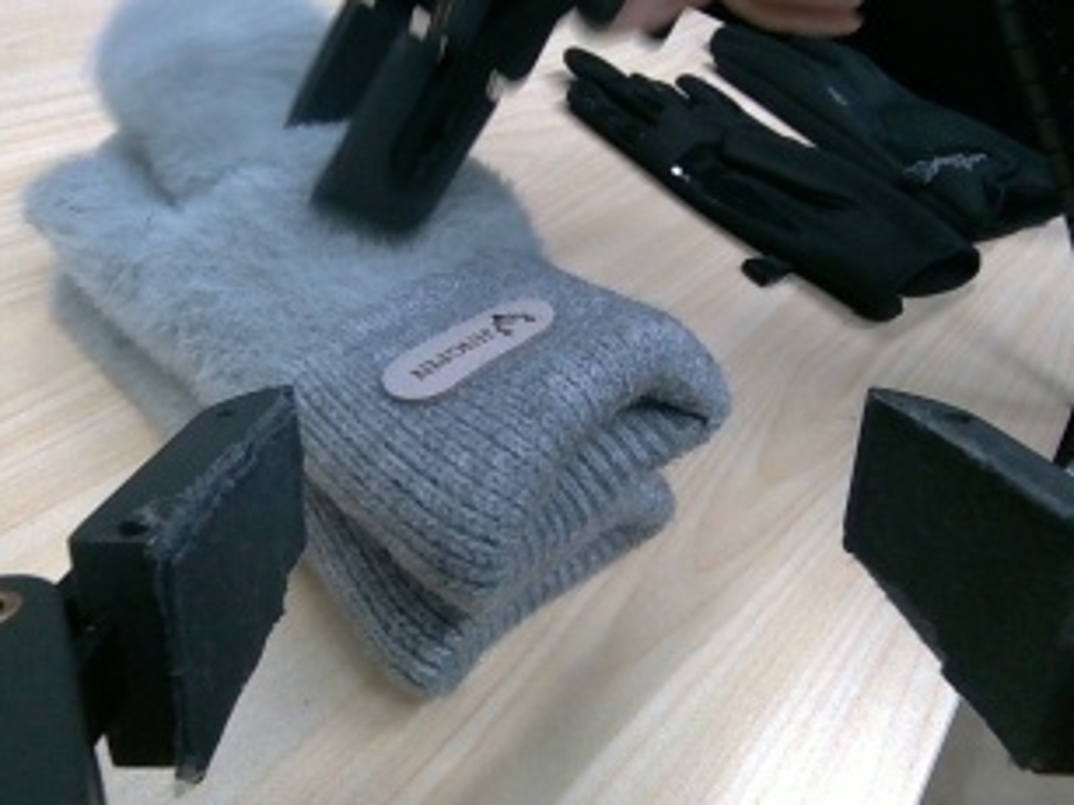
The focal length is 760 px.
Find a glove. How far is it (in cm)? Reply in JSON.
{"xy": [795, 201], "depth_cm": 33.4}
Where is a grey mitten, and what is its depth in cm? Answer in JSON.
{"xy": [488, 488], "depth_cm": 12.5}
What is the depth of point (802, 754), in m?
0.171
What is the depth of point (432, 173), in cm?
16.0
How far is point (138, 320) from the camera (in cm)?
17.0
